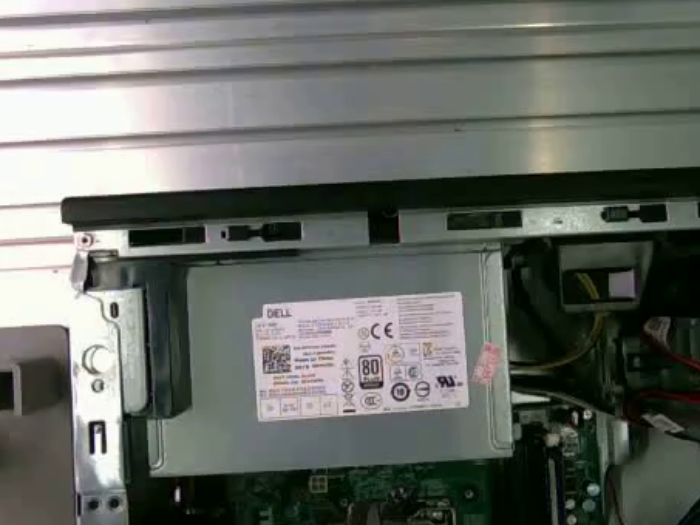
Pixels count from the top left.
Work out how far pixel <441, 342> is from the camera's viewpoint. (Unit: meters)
0.224m
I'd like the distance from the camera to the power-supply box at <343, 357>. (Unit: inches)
8.8in
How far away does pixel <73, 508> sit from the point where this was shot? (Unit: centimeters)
36.1cm
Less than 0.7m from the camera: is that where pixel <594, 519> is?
yes
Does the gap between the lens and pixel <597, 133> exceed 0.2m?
yes
